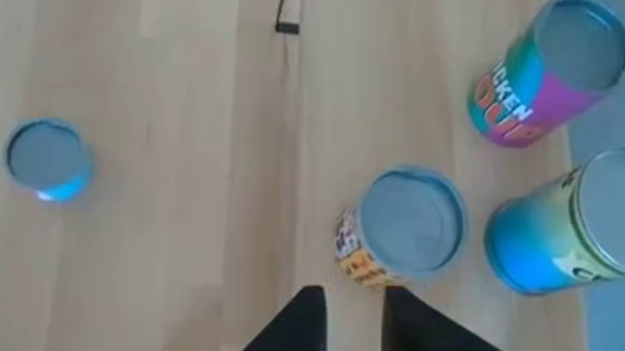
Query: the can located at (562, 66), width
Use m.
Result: Somewhere near 0.057 m.
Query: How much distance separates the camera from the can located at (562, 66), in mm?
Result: The depth is 305 mm.
